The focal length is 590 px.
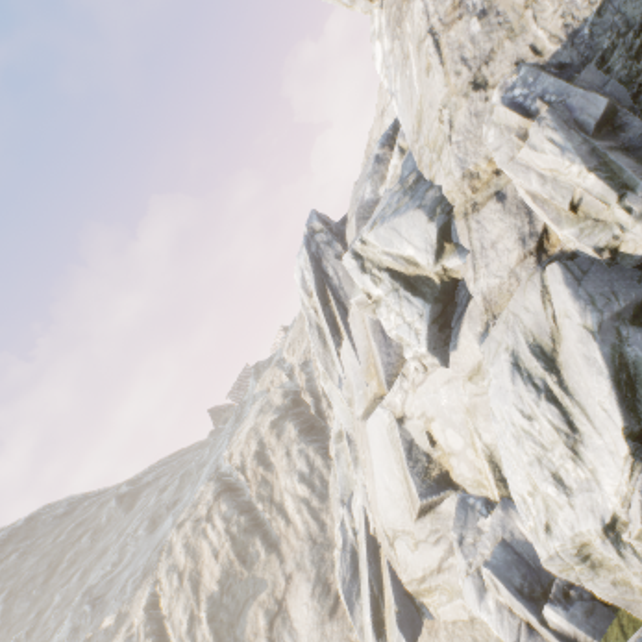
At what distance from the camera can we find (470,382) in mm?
15565

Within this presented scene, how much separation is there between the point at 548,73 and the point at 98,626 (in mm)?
54420

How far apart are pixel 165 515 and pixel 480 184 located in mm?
58003

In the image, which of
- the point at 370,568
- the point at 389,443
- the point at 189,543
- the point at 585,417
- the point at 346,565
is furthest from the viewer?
the point at 189,543

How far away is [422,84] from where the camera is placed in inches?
646

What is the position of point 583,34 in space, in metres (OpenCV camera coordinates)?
(5.16, -5.55, 11.33)

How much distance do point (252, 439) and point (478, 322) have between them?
30.1m

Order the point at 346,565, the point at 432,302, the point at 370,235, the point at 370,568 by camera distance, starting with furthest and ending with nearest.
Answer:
the point at 346,565, the point at 370,568, the point at 370,235, the point at 432,302

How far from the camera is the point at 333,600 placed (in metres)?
25.0

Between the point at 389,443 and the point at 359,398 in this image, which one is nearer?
the point at 389,443

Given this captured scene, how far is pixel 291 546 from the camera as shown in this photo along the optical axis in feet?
101

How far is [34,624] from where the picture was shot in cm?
7224

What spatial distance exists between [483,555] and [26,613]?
8345cm

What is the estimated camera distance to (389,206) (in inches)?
712

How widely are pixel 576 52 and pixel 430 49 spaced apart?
4824mm

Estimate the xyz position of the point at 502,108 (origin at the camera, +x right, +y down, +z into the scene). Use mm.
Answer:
(3545, -4066, 11327)

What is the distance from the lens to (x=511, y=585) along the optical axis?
42.8 ft

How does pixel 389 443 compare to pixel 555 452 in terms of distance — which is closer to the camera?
pixel 555 452

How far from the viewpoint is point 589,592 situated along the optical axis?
11579mm

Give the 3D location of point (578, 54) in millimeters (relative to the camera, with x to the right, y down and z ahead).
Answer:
(5111, -5219, 11458)

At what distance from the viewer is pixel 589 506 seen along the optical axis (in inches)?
384

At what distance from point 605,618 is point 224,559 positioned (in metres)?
28.2

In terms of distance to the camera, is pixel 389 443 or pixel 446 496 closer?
pixel 446 496
